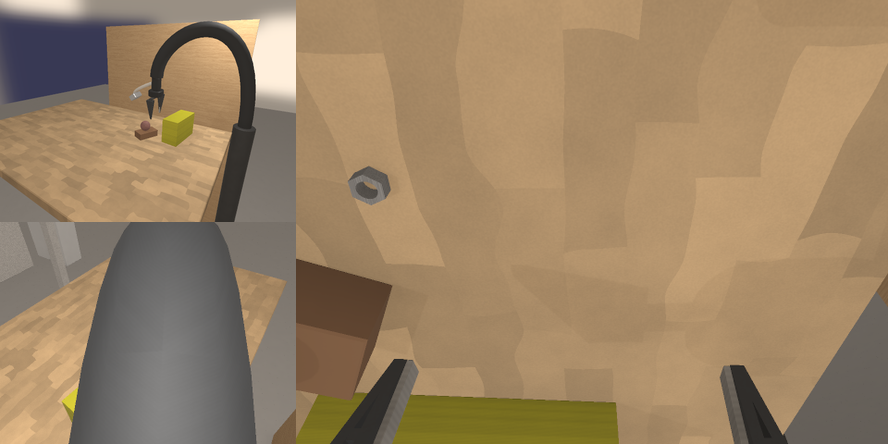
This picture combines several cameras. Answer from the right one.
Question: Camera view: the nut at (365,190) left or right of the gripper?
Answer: left

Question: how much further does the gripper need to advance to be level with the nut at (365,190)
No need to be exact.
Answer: 0.04 m

